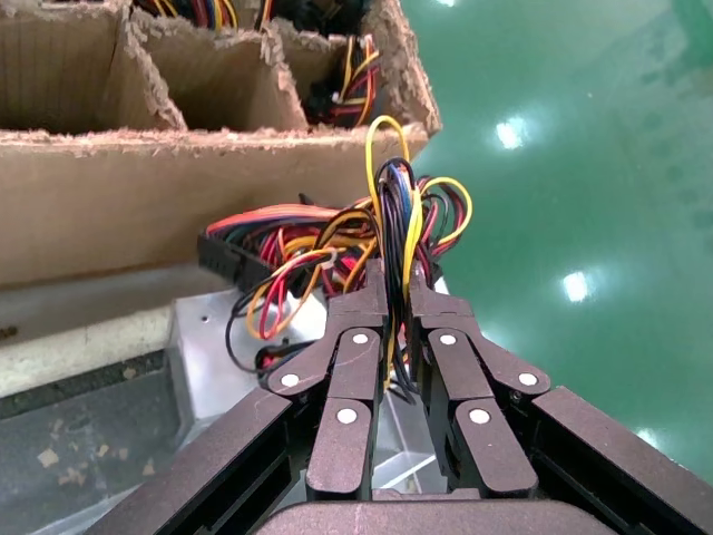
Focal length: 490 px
Find the distance between the point at 499,284 and the point at 225,445. I need it in cm. Use a full sentence. The actual distance between the point at 499,284 and the point at 225,445 is close to 171.2 centimetres.
Find the distance between the point at 253,90 and the camera. I need it in cm. Tell me briefly. The depth of the point at 253,90 is 35.6 centimetres.
Say whether the point at 254,173 sits closer to the lens than the point at 425,90 does. Return a boolean. True
Is the point at 495,305 out past 320 centimetres from the camera? Return a boolean. False
How far away does the point at 499,284 sit from the point where this was shot (cm)? Use a full sentence. The distance between the lens and the point at 499,284 is 171.2 centimetres.
Need to know the nearer one: the point at 178,69 or the point at 225,445. Use a full sentence. Looking at the point at 178,69 and the point at 225,445, what sits nearer the lens is the point at 225,445.
